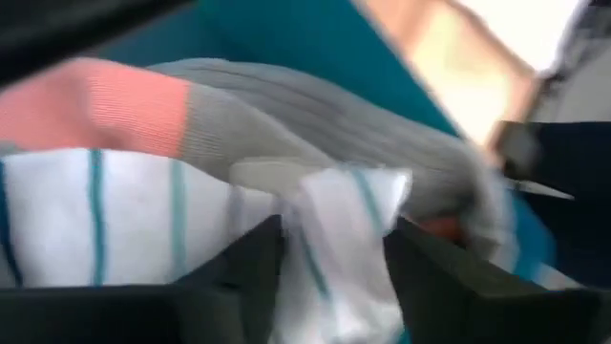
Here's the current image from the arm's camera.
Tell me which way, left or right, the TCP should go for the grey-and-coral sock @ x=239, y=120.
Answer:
Left
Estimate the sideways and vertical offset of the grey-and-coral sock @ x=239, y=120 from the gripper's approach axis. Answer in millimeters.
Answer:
Left 35mm and up 36mm
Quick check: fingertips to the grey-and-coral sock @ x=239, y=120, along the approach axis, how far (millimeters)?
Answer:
14mm
